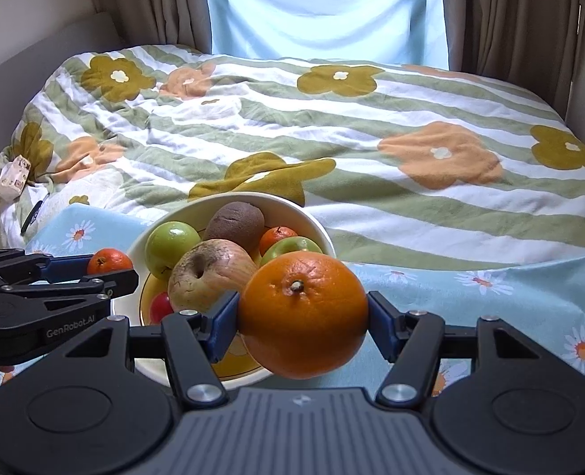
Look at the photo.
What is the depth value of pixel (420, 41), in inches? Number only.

46.5

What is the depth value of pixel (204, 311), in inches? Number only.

8.4

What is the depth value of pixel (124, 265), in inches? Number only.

8.8

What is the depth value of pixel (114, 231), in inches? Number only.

14.5

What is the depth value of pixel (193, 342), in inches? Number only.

3.2

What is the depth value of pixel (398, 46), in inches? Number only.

48.2

